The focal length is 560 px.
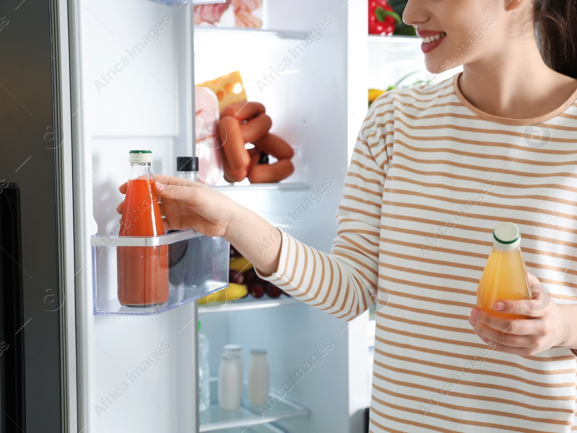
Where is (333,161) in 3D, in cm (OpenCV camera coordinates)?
(13, -16, 160)

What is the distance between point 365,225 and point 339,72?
0.74 meters

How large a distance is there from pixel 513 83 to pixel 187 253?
23.0 inches

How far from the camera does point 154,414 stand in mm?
894

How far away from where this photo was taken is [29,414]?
773mm

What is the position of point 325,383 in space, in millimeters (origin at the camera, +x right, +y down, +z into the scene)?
(109, 494, 1657)

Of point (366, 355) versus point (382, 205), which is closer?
point (382, 205)

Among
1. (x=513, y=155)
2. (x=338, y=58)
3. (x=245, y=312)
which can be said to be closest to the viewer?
(x=513, y=155)

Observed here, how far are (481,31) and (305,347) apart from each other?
1156 millimetres

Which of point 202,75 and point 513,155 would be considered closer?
point 513,155

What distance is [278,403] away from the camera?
1.79m

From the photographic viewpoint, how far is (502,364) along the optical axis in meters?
0.85

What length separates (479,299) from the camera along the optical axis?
0.72m

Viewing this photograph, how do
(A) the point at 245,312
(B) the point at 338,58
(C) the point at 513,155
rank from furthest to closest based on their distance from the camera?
(A) the point at 245,312
(B) the point at 338,58
(C) the point at 513,155

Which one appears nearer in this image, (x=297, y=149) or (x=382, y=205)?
(x=382, y=205)

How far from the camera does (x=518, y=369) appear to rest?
2.76 ft

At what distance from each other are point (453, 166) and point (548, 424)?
415mm

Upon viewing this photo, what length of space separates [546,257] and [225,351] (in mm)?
1166

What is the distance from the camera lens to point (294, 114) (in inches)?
69.7

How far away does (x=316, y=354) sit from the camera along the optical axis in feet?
5.53

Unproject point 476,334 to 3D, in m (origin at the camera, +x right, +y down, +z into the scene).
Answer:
(0.29, 0.18, 0.87)

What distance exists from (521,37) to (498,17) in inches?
2.3

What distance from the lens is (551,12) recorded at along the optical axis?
0.94 meters
